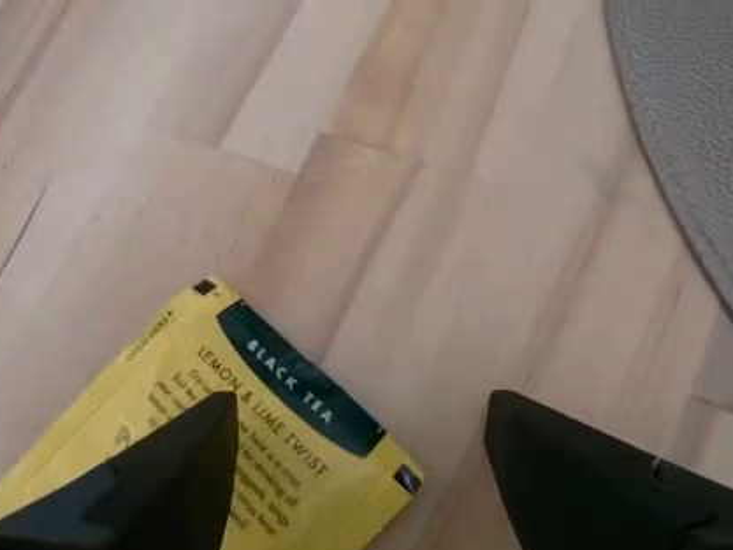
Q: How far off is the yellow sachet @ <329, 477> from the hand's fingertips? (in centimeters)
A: 1.3 centimeters
